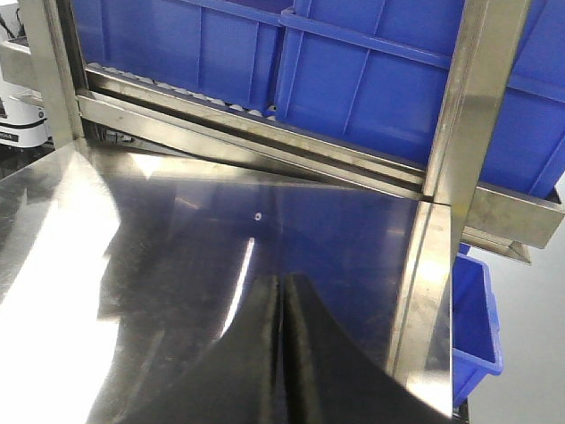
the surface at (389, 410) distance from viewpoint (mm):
62
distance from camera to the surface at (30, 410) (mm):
339
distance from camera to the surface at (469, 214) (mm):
672
